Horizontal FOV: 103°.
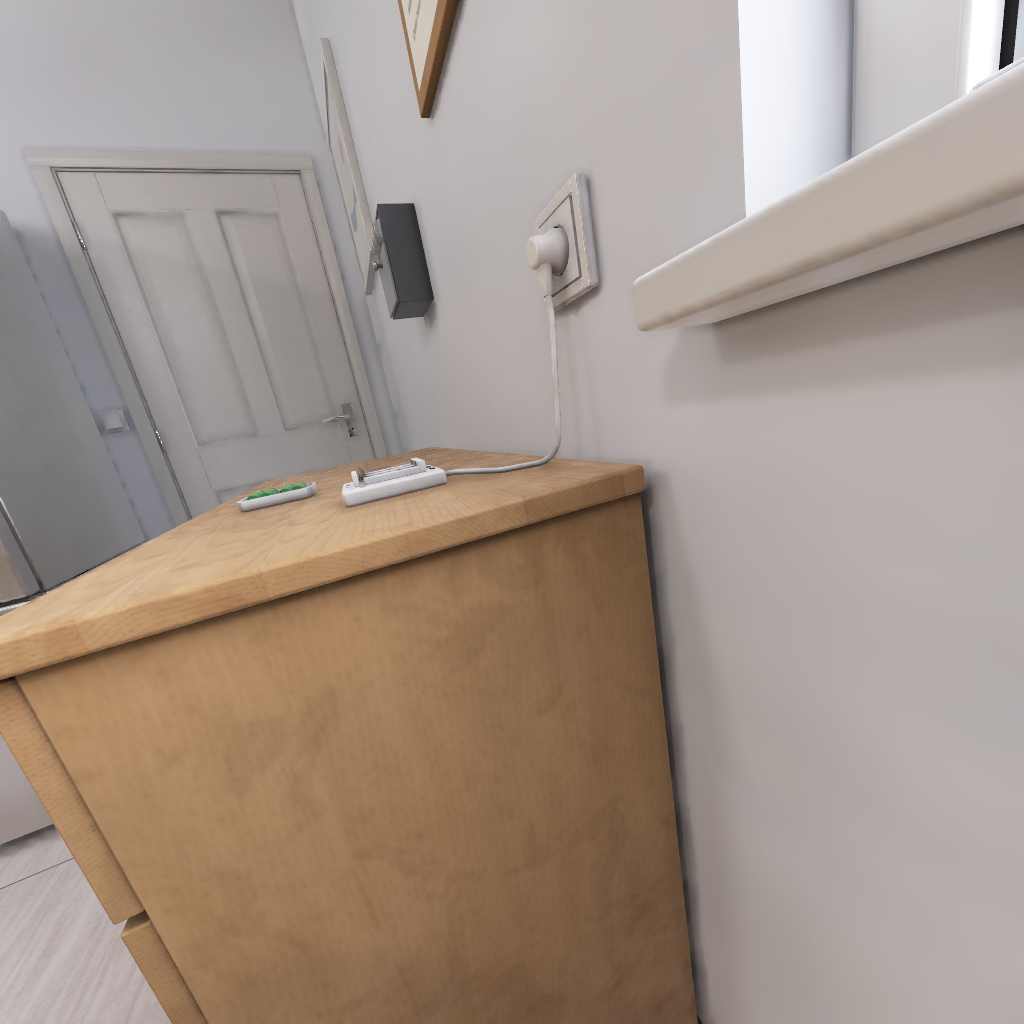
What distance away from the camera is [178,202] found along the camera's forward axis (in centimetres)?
154.0

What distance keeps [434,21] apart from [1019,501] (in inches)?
28.00

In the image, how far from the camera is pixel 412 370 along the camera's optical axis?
1240 millimetres

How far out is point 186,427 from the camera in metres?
1.661

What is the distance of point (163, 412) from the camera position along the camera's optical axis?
5.335 ft

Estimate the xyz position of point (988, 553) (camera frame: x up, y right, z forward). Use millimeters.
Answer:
(-17, 198, 169)

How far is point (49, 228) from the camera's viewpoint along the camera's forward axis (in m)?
1.426

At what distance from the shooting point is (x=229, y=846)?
0.866 feet

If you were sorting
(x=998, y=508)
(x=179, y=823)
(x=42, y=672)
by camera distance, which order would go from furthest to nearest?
(x=179, y=823), (x=42, y=672), (x=998, y=508)

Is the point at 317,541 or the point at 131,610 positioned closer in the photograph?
the point at 131,610

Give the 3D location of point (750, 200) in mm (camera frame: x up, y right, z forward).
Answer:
(171, 131, 223)

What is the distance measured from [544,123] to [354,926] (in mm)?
677

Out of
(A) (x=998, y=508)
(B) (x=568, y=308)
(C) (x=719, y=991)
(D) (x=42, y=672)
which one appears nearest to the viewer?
(A) (x=998, y=508)

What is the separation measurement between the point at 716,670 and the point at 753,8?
411 mm

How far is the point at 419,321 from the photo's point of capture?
0.992 m

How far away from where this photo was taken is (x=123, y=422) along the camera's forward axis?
1577mm

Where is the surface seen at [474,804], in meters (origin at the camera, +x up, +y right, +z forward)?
(-0.236, -0.030, 0.329)

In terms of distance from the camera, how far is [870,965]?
27.4cm

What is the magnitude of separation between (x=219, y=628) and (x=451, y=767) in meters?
0.195

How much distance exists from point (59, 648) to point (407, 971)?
360mm

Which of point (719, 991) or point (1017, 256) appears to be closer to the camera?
point (1017, 256)

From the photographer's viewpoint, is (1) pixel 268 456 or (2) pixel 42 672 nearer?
(2) pixel 42 672

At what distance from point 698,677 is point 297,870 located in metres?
0.341
